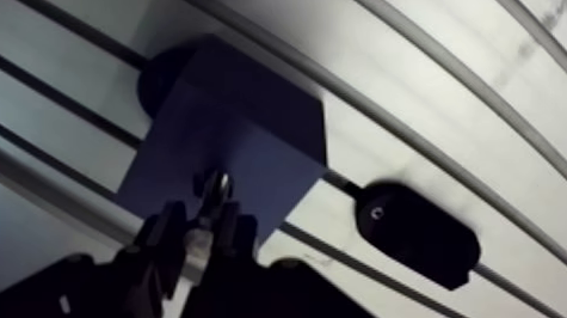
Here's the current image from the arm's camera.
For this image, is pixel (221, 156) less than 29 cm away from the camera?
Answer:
yes
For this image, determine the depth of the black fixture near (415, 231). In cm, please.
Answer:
From where the picture was taken, the black fixture near (415, 231) is about 28.4 cm away.
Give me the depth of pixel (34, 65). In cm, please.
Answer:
The distance from the camera to pixel (34, 65) is 25.0 cm.
